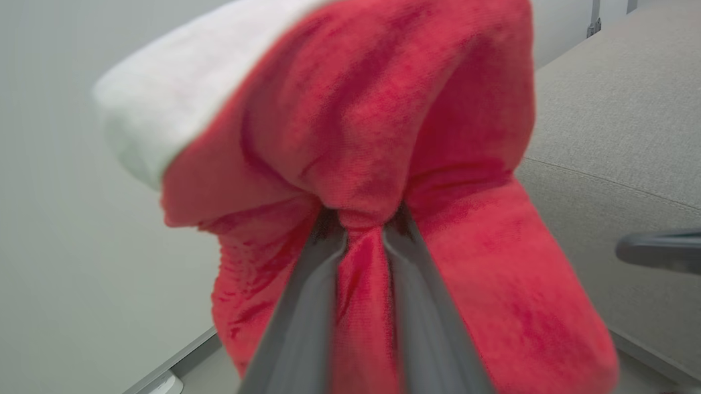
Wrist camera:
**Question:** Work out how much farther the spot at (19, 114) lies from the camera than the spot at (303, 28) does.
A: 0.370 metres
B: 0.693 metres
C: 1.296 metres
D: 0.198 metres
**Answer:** A

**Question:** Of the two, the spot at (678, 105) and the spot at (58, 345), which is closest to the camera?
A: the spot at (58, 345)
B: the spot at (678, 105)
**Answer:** B

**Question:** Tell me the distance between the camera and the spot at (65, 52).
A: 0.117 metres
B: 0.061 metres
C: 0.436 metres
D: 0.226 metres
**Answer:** C

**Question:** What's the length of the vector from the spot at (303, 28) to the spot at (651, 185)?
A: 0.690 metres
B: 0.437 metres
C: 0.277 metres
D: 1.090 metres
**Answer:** B

